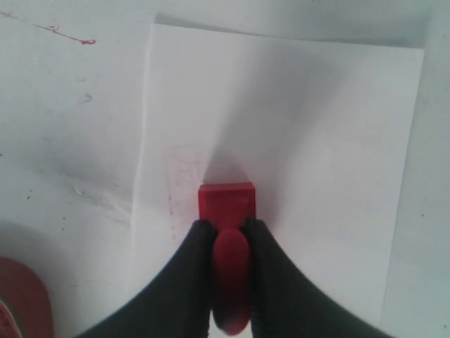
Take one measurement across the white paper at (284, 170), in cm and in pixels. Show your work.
Real span ≈ 10.4 cm
Edges: (142, 151), (400, 187)
Span in pixels = √((400 - 142)² + (187 - 151)²) = 260 px
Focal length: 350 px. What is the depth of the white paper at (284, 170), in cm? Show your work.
Depth = focal length · real span / span in pixels = 350 · 10.4 / 260 = 14.0 cm
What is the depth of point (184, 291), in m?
0.075
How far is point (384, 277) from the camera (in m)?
0.143
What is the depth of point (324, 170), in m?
0.139
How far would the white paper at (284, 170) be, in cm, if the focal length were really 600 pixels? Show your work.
Depth = focal length · real span / span in pixels = 600 · 10.4 / 260 = 24.0 cm
